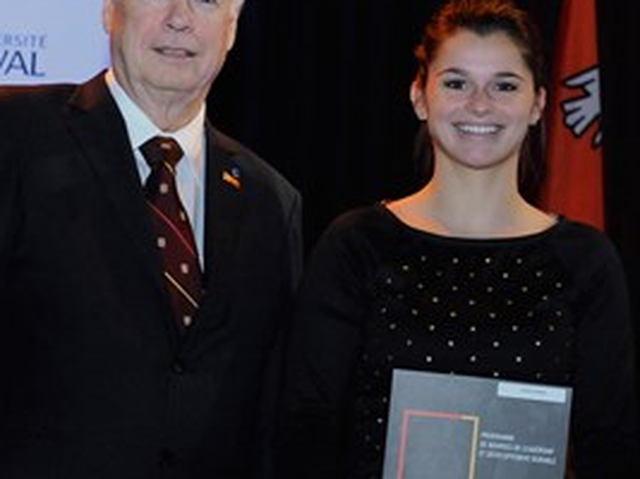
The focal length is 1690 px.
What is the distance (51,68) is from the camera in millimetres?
5058

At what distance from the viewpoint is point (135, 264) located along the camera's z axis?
292cm

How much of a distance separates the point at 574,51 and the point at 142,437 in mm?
2701

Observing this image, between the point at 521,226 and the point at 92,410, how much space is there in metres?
0.85

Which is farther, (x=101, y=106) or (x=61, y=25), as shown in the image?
(x=61, y=25)

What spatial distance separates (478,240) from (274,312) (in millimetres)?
399

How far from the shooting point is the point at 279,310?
124 inches

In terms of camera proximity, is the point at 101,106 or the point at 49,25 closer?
the point at 101,106

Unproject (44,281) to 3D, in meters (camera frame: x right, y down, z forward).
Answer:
(-0.46, 0.07, 2.90)

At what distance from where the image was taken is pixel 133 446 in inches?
114

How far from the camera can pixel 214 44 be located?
3143 mm

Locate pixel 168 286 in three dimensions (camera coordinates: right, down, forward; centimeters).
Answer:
(-26, 8, 295)

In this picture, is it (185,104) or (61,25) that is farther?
(61,25)

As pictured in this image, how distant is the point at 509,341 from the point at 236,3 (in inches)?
32.6

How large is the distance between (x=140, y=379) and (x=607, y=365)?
2.74 feet

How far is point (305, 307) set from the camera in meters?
3.09

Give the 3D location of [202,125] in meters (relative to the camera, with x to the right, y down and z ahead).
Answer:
(-0.22, -0.21, 3.24)

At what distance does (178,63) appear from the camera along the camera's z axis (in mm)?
3092

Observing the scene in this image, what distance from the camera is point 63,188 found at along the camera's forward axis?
2.93 m

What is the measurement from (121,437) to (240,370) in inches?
10.4

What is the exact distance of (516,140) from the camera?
3.14 meters
